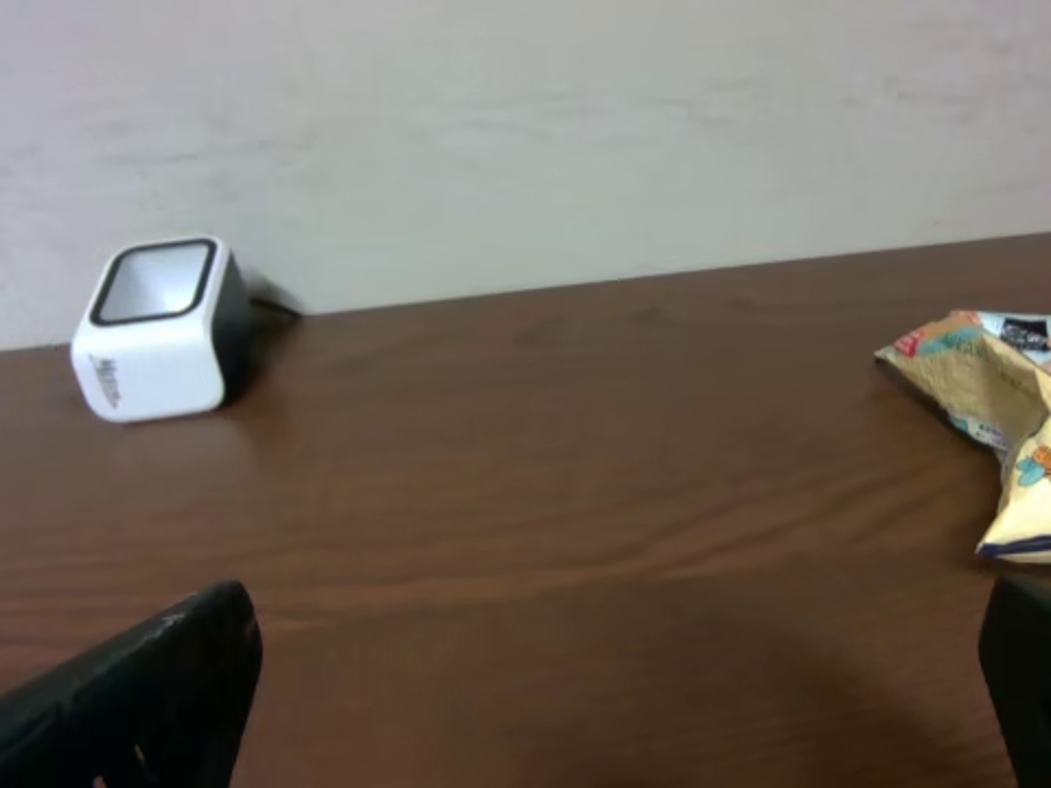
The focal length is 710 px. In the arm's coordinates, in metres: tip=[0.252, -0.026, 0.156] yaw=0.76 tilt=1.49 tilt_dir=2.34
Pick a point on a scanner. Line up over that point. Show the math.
Scanner: pixel (158, 331)
Spot straight below the gripper: below the image
Error right in the image: about -0.284 m
Error up in the image: about 0.321 m
Image right, in the arm's axes = (cos(yaw), sin(yaw)) = (cos(0.76), sin(0.76)) = (0.725, 0.689)
Image up, in the arm's axes = (-sin(yaw), cos(yaw)) = (-0.689, 0.725)
Move = error right * image right + error up * image up = -0.284 * (0.725, 0.689) + 0.321 * (-0.689, 0.725) = (-0.427, 0.037) m
New position = tip + move = (0.252, -0.026) + (-0.427, 0.037) = (-0.175, 0.011) m
Length of the move = sqrt((-0.427)^2 + 0.037^2) = 0.429 m
Lined up before moving (within 0.02 m)? 0.429 >= 0.02, so no
